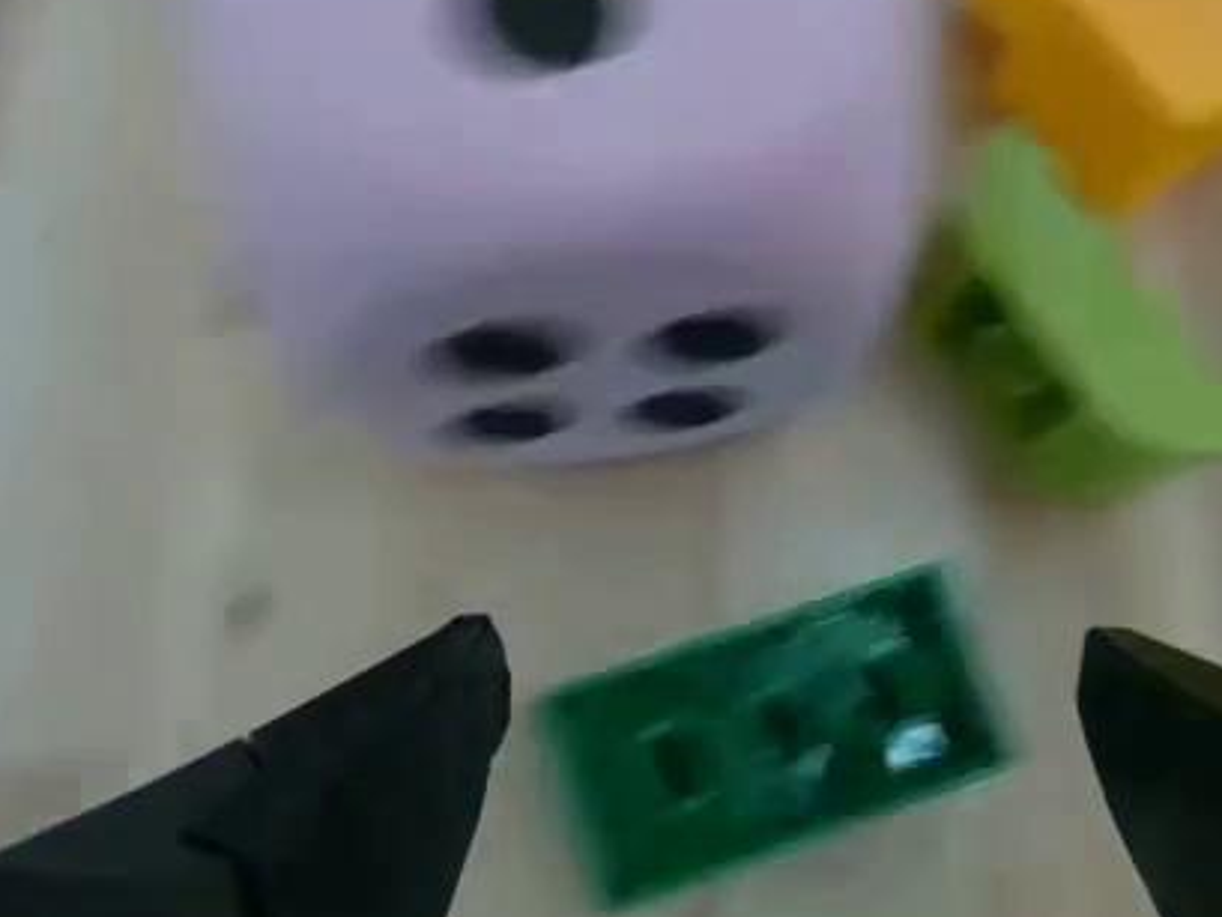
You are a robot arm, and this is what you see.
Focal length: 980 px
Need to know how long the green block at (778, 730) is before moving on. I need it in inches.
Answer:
The length of the green block at (778, 730) is about 2.4 inches.
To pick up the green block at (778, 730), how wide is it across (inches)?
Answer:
The green block at (778, 730) has a width of 1.2 inches.
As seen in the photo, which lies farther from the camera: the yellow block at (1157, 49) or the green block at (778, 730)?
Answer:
Out of the yellow block at (1157, 49) and the green block at (778, 730), the one further from the camera is the yellow block.
